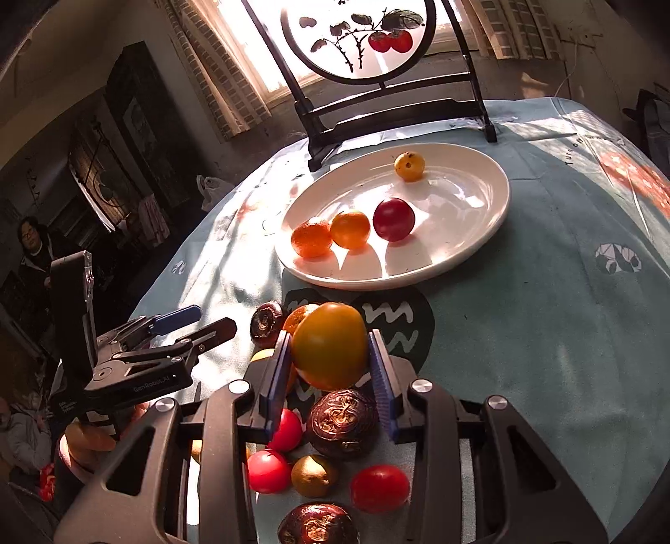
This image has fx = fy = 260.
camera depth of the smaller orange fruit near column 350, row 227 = 23.0 centimeters.
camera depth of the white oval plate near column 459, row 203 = 23.6 centimeters.
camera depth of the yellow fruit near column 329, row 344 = 10.4 centimeters.
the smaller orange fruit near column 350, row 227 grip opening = 3.7 centimeters.
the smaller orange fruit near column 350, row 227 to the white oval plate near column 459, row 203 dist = 11.9 centimeters.
